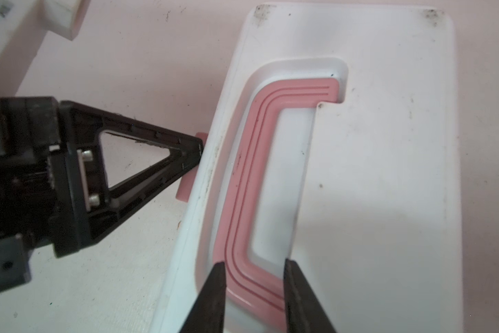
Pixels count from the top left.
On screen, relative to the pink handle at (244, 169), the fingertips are lower.
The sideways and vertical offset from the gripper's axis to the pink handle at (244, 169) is 0.2 centimeters to the left and 0.6 centimeters up.
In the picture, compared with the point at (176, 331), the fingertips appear higher.
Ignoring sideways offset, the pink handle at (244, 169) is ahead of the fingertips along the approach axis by 6.4 centimeters.
